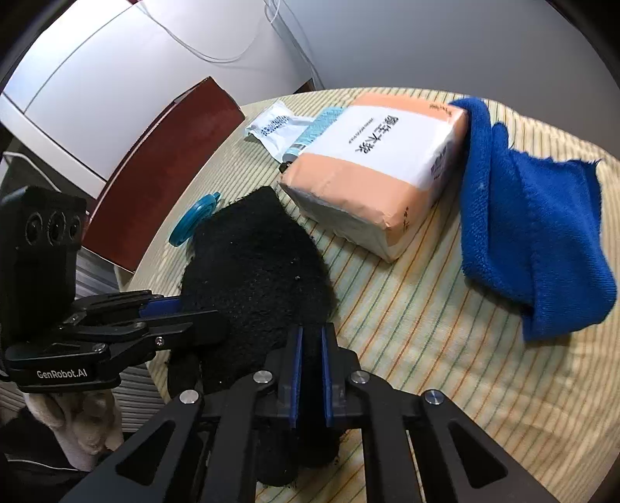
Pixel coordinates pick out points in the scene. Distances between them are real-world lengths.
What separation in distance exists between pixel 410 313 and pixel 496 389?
6.3 centimetres

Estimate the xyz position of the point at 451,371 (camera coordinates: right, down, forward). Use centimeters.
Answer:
(6.7, 4.9, 9.3)

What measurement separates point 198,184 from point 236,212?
0.17 m

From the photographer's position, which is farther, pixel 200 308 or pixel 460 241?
pixel 200 308

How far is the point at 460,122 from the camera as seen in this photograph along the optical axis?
9.6cm

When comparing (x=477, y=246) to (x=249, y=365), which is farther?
(x=249, y=365)

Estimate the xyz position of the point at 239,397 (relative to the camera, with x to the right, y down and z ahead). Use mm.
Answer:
(-22, 40, 65)

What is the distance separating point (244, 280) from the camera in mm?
138

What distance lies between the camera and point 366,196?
0.10 metres

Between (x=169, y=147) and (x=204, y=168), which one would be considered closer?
(x=169, y=147)

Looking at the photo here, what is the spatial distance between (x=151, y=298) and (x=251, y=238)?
83 millimetres

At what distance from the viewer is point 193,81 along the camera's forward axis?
35.1 cm

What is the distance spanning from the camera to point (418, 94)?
0.578 feet

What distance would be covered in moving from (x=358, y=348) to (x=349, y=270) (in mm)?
45

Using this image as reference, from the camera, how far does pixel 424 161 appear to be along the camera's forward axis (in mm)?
95

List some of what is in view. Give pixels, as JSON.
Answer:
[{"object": "blue towel", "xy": [531, 240]}]

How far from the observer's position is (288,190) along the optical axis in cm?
13.7

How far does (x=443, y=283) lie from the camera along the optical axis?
11.0 cm
